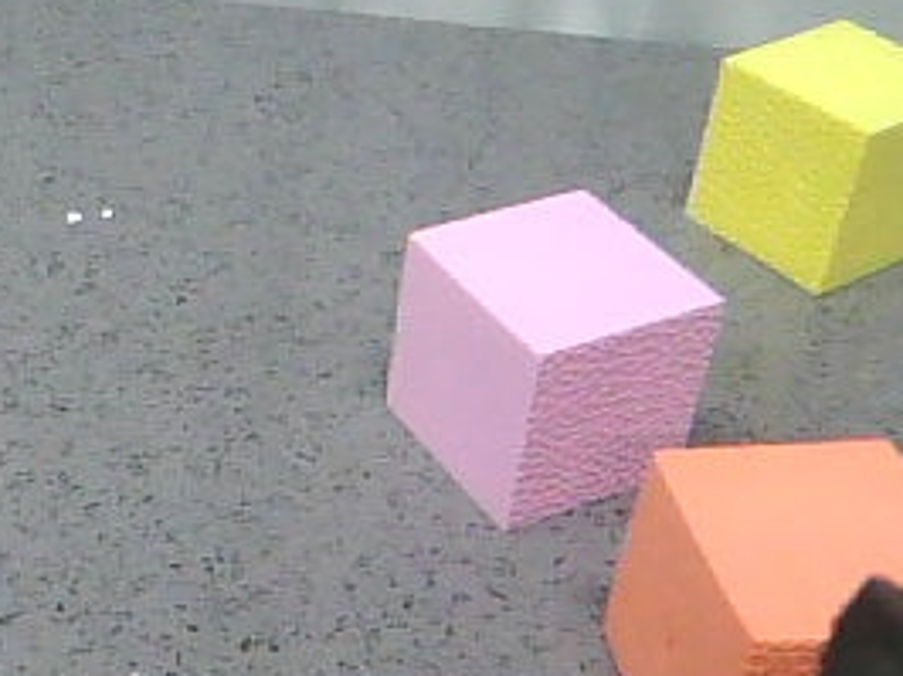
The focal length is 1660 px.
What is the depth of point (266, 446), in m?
0.472
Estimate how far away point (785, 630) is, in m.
0.337
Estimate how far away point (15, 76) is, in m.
0.643
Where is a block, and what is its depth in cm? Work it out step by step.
Location: (558, 341)
Endpoints: (430, 447), (651, 242)
Size in the image = sqrt((651 - 430)^2 + (447 - 242)^2) = 301 px
Real size ≈ 8.2 cm
Depth = focal length * real size / size in the image = 1660 * 8.2 / 301 = 45.2 cm
